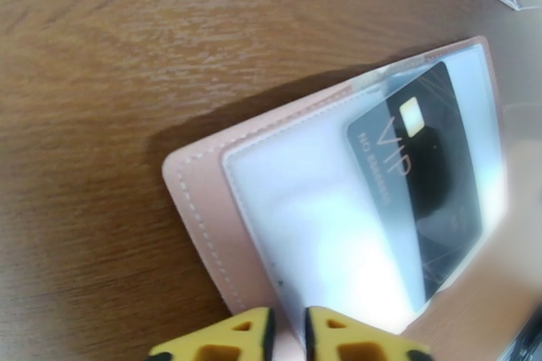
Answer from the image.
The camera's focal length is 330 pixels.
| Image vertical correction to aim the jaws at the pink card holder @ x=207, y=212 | up |
